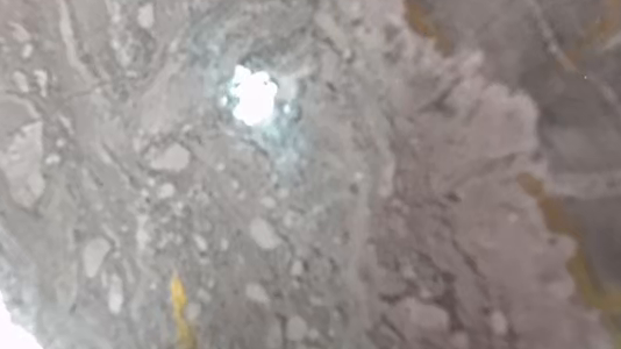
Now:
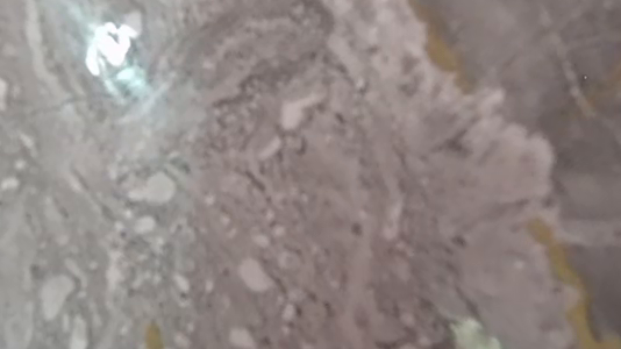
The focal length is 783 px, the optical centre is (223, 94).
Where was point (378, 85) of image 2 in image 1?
[364, 54]
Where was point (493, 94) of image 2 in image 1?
[473, 56]
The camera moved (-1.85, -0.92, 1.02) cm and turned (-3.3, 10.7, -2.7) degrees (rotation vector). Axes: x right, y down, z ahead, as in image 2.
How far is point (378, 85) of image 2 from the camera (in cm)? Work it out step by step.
Same point in image 1: (364, 54)
Lens distortion: small
Without the rotation = (364, 54) rotated by (3.3, -10.7, 2.7) degrees = (219, 13)
Parallax in x = 219 − 378 = -159 px
Pixels from centre = 219 − 223 = -4 px
Depth = (focal length × move right − pixels from centre × move ahead) ÷ parallax = (783 × (-1.85) − (-4) × 1.02) ÷ (-159) = (-1448.55 − (-4.08)) ÷ (-159) = -1444.47 ÷ (-159) = 9.1 cm
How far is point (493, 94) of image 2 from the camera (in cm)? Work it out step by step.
Same point in image 1: (473, 56)
Lens distortion: small
Without the rotation = (473, 56) rotated by (3.3, -10.7, 2.7) degrees = (322, 21)
Parallax in x = 322 − 493 = -171 px
Pixels from centre = 322 − 223 = 99 px
Depth = (focal length × move right − pixels from centre × move ahead) ÷ parallax = (783 × (-1.85) − 99 × 1.02) ÷ (-171) = (-1448.55 − 100.98) ÷ (-171) = -1549.53 ÷ (-171) = 9.1 cm
